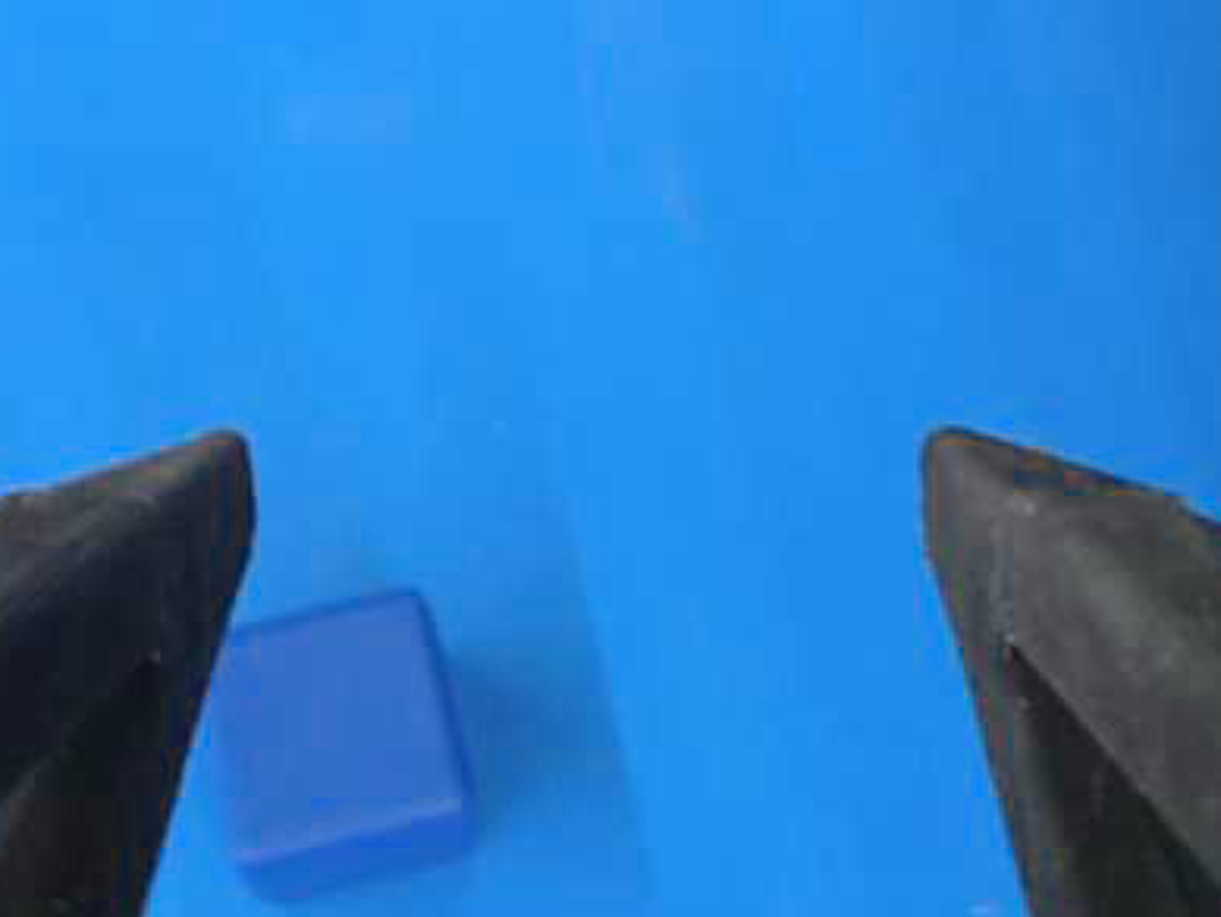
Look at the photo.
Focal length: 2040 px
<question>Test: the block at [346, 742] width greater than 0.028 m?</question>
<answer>Yes.</answer>
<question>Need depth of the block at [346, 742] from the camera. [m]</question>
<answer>0.333 m.</answer>
